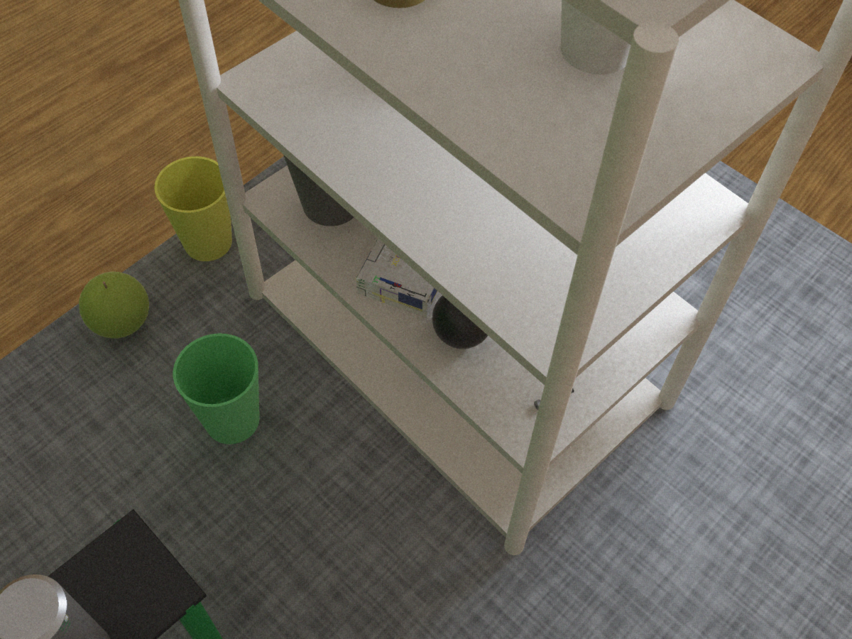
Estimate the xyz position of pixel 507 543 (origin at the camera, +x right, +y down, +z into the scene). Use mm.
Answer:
(81, 224, 966)

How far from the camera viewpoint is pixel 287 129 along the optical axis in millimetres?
834

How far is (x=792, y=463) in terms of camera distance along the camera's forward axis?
1.040m

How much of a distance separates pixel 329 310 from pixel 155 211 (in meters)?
0.984

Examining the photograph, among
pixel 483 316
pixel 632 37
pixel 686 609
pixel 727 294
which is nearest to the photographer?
pixel 632 37

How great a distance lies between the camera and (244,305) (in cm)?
113.7

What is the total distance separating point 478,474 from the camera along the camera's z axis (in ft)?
3.326

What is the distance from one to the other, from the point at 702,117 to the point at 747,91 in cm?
4.2

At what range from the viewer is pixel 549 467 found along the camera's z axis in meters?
1.020

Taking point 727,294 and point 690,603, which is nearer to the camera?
point 727,294

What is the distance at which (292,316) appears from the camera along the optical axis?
111.6 cm

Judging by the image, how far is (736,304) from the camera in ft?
3.774

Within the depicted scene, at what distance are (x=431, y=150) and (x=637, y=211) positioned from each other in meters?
0.282

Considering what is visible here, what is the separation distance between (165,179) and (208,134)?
1.024 meters

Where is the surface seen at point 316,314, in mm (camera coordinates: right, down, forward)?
(-127, -5, 1117)

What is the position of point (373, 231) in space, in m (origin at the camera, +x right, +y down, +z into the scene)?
(-0.043, -0.072, 0.786)

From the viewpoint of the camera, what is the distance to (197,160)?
111.8 cm

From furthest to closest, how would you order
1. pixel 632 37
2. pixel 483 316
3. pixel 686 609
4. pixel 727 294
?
1. pixel 686 609
2. pixel 727 294
3. pixel 483 316
4. pixel 632 37

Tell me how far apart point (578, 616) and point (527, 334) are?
1.197ft

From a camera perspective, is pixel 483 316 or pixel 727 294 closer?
pixel 483 316

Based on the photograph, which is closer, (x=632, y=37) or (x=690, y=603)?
(x=632, y=37)

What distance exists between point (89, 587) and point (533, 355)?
42.0 cm

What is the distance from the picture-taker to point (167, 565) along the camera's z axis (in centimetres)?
81.7
